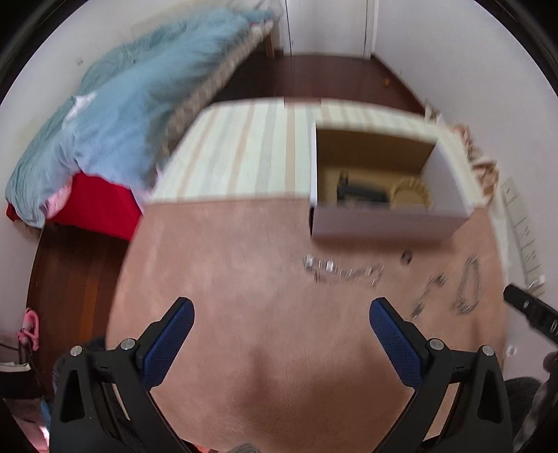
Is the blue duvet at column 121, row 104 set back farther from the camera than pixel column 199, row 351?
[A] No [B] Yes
B
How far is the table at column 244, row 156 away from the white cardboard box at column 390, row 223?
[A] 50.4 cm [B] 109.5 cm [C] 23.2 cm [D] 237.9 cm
C
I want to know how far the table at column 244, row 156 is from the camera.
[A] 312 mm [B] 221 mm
A
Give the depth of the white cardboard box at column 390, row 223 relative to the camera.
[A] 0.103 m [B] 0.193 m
B
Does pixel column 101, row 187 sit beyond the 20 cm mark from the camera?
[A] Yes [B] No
A
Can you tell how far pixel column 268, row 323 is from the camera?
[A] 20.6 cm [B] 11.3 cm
A
